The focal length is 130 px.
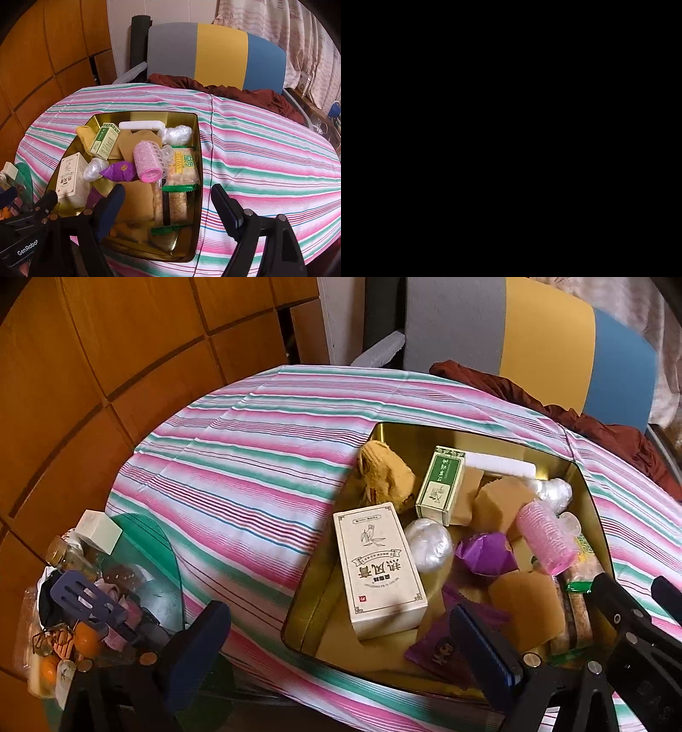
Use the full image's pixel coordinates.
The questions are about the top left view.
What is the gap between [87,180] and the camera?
203mm

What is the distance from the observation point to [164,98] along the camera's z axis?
41.9 cm

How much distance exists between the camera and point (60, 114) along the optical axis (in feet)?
1.447

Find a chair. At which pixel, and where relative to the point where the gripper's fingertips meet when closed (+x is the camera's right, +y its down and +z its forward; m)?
[217, 55], offset (0.350, -0.687, 0.567)

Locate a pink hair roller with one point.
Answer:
(147, 164)

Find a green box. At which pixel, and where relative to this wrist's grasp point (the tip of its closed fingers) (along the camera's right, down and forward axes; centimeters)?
[104, 140], offset (-13.0, -5.2, 11.9)

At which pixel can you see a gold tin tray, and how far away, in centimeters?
(197, 136), 24.2 centimeters

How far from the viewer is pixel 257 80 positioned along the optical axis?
709mm

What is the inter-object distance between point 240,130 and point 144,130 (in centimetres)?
25.1

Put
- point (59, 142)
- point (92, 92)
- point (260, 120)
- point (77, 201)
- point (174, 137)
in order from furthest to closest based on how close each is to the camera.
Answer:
point (92, 92), point (260, 120), point (59, 142), point (174, 137), point (77, 201)

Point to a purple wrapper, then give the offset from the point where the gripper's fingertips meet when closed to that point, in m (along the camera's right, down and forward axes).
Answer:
[120,172], offset (-0.080, 0.003, 0.081)

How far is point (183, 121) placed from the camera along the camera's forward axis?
29.5cm

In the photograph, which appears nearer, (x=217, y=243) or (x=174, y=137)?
(x=217, y=243)

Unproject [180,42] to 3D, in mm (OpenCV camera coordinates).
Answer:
(95, -760, 712)

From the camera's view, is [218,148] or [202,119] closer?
[218,148]

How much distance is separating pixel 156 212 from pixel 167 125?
0.661ft

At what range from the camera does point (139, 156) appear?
0.695ft

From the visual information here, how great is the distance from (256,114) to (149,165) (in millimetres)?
417

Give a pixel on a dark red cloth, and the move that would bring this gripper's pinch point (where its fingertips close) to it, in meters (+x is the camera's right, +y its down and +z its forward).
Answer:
[234,92], offset (0.261, -0.258, 0.299)

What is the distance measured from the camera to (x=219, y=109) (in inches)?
15.33

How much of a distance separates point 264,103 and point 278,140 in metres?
0.282

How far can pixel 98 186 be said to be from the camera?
224 millimetres

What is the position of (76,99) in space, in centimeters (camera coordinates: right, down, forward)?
(-46.0, -24.9, 51.4)
